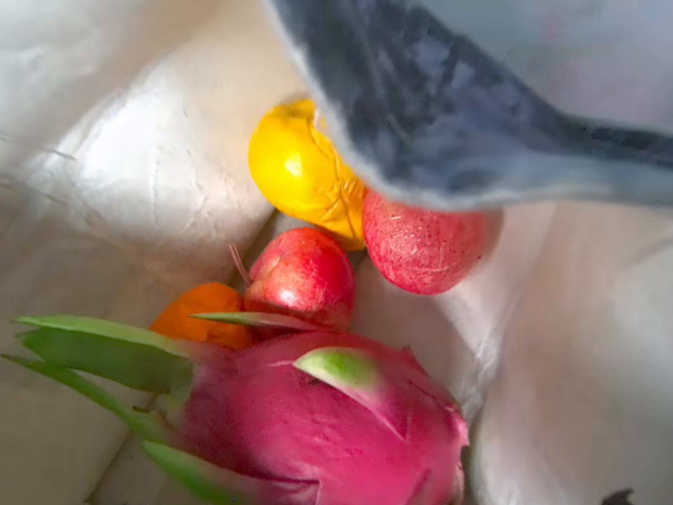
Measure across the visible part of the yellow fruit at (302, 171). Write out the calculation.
True span ≈ 7.6 cm
Opposite edges: (266, 112), (350, 250)
Span in the image = √((350 - 266)² + (250 - 112)²) = 162 px
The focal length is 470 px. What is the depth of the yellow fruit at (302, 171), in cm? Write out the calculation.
Depth = focal length · true span / span in the image = 470 · 7.6 / 162 = 22.0 cm
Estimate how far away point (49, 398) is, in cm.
24.4
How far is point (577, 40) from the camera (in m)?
0.30
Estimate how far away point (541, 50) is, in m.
0.30
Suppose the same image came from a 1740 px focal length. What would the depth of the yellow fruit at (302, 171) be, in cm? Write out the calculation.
Depth = focal length · true span / span in the image = 1740 · 7.6 / 162 = 81.6 cm
